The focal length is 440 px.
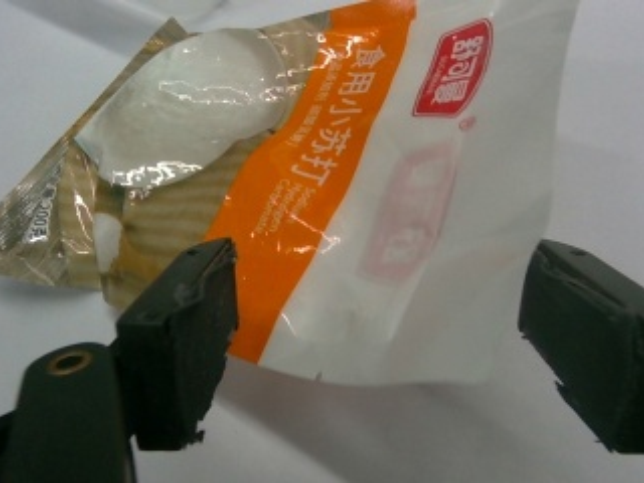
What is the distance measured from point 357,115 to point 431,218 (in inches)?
2.47

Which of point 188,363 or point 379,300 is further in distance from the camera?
point 379,300

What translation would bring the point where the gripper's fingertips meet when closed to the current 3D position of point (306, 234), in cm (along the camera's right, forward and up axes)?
(-1.8, 1.3, 1.1)

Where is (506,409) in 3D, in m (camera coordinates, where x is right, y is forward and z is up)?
(0.060, 0.138, -0.054)

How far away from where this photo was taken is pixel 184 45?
0.197 meters

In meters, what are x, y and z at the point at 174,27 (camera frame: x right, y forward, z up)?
(-0.078, 0.233, 0.113)

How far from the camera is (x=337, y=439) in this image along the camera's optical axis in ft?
0.463

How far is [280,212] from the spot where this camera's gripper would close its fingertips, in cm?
3.7

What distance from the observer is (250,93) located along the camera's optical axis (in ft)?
0.580

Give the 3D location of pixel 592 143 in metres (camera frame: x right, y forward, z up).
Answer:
(0.116, 0.181, 0.042)

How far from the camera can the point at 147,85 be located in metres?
0.184

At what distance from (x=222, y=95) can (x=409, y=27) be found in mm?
80

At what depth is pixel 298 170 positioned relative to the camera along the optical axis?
143mm

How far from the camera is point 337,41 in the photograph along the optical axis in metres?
0.182

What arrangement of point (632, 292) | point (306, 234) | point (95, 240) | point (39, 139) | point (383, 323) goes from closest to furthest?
point (632, 292) → point (383, 323) → point (306, 234) → point (95, 240) → point (39, 139)

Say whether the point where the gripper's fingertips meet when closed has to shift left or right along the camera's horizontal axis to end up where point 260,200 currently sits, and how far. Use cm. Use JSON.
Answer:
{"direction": "left", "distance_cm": 3.3}

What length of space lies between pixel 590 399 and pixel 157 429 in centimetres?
7.3

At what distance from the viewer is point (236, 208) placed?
137 millimetres

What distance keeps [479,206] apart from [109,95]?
0.181 meters

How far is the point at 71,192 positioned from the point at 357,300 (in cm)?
12.9

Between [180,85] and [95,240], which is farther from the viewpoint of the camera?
[180,85]

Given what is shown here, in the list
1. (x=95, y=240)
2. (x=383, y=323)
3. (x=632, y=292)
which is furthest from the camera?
(x=95, y=240)

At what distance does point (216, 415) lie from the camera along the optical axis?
0.493 feet

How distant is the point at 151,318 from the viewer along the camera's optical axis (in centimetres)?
6.8

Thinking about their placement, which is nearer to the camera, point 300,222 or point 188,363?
point 188,363

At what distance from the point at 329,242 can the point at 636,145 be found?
0.486 ft

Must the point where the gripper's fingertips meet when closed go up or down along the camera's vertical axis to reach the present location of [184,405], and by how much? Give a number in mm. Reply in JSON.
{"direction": "down", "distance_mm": 18}
